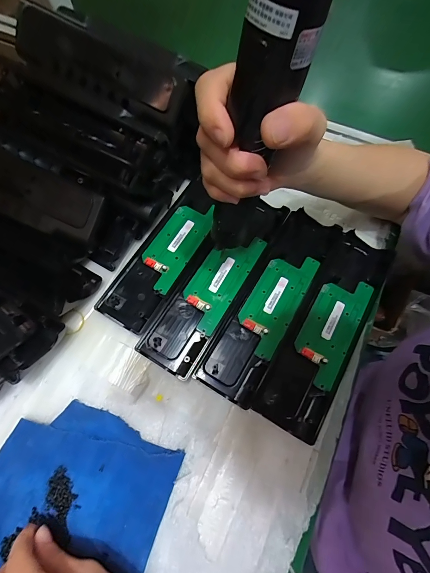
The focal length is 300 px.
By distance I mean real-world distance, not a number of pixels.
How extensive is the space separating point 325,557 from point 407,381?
11.42 inches

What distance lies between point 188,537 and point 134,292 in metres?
0.248

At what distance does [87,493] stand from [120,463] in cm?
3.8

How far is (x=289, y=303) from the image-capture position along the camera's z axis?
0.353 meters

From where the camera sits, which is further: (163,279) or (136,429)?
(163,279)

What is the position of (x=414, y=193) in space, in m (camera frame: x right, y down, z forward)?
(0.215, -0.100, 0.327)

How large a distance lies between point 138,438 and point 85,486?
0.062m

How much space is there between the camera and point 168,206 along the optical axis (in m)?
0.405

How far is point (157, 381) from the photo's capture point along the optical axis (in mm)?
330

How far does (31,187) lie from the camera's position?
0.346 meters

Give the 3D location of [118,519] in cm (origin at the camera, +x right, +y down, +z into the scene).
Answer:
(-8.8, 21.3, 27.8)

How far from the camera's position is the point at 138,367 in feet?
1.096

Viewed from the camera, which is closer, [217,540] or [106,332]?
[217,540]

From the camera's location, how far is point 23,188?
1.137 ft

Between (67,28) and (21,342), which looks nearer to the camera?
(21,342)

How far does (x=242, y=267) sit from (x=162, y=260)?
0.097 m

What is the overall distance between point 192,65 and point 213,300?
30.2 centimetres

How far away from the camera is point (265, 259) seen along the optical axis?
14.75 inches

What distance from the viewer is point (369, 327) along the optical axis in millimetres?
357

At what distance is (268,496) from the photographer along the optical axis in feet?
0.959

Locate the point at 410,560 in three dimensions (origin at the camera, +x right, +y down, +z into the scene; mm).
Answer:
(142, 199, 221)
